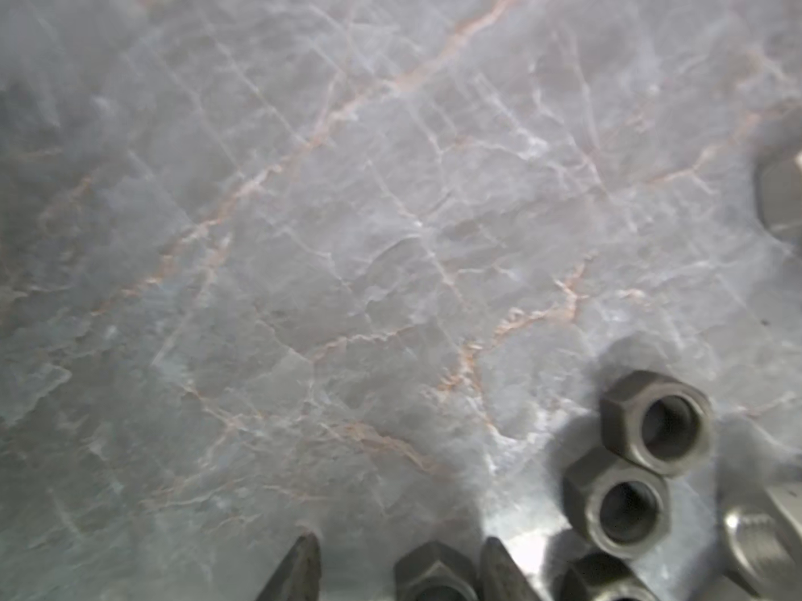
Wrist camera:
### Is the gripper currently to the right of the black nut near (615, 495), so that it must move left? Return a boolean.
false

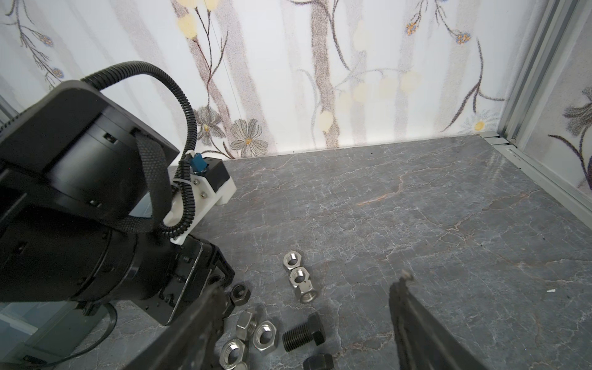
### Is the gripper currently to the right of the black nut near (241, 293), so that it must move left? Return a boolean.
true

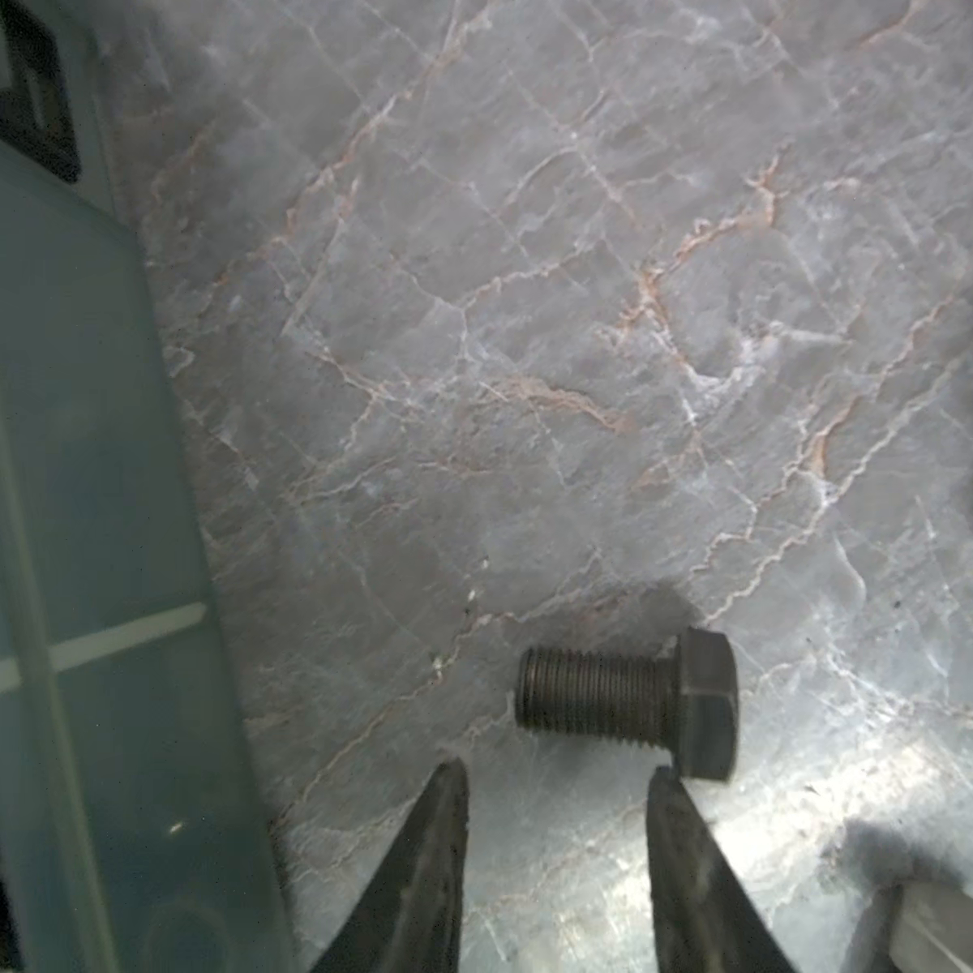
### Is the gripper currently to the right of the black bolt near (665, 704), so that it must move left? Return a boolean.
false

